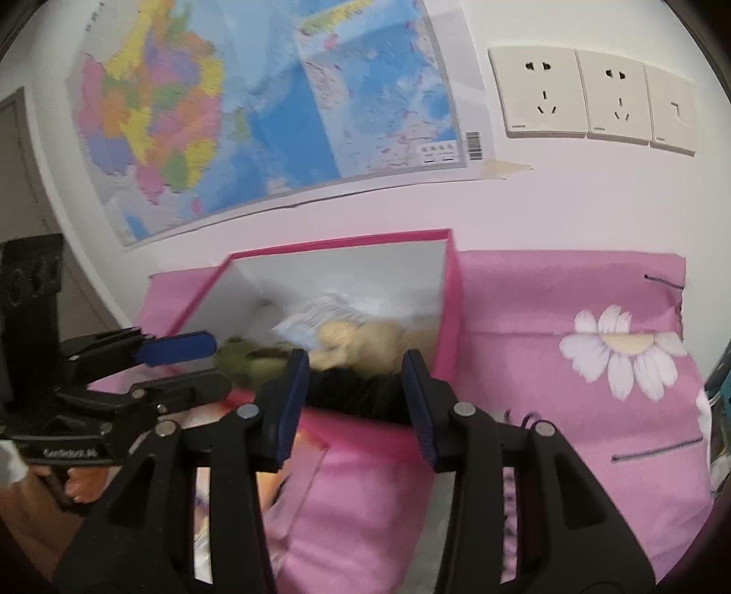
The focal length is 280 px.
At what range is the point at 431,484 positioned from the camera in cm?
16.7

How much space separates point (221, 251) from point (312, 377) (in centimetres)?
35.9

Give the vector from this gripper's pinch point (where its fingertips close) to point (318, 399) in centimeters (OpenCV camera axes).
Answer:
(-2.6, 4.0, 5.0)

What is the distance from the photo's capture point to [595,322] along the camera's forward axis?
0.244 m

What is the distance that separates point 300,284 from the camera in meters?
0.348

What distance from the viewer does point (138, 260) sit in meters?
0.653

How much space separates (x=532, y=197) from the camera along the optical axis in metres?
0.228

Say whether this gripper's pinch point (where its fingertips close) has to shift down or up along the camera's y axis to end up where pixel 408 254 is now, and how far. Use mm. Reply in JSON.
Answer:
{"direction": "up", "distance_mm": 68}

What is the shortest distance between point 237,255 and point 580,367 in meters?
0.415

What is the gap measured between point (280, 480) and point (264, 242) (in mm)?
333

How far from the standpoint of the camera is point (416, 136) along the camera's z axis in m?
0.238

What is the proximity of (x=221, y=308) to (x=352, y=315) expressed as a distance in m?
0.175

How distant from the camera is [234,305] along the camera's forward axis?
359 millimetres

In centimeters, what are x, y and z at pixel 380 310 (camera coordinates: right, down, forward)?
(2.9, 2.7, 31.9)

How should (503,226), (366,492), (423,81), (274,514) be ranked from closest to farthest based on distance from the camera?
(274,514)
(366,492)
(423,81)
(503,226)

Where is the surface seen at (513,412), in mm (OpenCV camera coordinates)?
(130, 103, 188)

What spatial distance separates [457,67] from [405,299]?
0.804 feet

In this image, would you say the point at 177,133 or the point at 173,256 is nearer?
the point at 177,133

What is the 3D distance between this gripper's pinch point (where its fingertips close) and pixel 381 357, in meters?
0.073

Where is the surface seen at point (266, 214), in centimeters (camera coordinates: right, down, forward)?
(-12.3, -10.2, 36.9)

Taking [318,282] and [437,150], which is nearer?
[437,150]

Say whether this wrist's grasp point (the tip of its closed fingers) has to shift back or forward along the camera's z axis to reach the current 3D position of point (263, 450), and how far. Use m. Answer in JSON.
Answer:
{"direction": "back", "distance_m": 0.064}

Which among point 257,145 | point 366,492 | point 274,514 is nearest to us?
point 274,514

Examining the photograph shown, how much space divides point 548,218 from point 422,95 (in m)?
0.173

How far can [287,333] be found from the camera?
0.288 meters

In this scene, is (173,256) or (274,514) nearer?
(274,514)

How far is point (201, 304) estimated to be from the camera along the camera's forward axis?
1.006 ft
